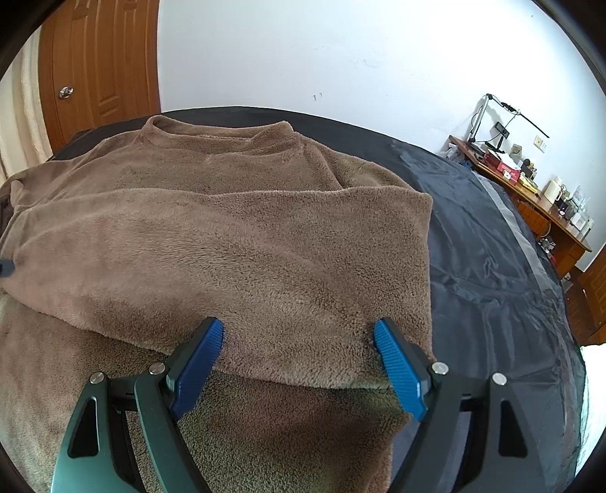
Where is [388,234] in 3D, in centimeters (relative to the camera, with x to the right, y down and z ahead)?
(6.2, -1.7, 15.6)

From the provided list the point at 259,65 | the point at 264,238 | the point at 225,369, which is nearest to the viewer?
the point at 225,369

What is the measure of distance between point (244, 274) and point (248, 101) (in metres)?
1.667

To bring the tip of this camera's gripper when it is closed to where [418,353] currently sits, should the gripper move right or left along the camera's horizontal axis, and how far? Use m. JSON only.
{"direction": "right", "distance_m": 0.047}

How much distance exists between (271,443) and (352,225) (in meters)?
0.145

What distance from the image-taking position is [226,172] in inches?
8.65

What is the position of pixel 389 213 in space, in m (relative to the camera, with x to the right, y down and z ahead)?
(0.068, -0.034, 0.166)

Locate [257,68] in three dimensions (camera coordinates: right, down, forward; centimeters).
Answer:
(-28.2, -125.8, 113.9)

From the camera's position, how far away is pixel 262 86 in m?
1.242

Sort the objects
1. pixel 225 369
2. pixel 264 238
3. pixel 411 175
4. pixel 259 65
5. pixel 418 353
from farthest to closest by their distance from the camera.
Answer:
pixel 259 65 → pixel 411 175 → pixel 264 238 → pixel 225 369 → pixel 418 353

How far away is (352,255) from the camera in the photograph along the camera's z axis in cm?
14.7

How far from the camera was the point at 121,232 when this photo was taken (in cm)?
14.1

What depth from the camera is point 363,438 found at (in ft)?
0.281

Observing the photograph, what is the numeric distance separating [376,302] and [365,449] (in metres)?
0.083

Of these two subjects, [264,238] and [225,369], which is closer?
[225,369]

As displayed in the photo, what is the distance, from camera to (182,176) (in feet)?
0.696

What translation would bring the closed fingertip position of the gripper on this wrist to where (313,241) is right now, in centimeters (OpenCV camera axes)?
(0.8, -4.8, 2.5)

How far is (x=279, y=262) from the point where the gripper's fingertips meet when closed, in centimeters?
3.8

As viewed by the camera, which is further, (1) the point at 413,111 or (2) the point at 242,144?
(1) the point at 413,111

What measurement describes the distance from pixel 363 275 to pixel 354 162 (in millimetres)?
160

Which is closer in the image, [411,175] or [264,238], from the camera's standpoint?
[264,238]

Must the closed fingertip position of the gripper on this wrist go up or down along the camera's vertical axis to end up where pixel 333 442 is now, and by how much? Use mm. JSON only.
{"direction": "down", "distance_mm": 52}

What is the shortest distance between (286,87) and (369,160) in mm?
1366

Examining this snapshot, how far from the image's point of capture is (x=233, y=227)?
15.7cm

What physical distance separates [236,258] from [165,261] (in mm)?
48

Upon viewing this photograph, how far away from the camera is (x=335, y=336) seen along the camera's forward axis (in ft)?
0.367

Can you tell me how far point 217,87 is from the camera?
1.264m
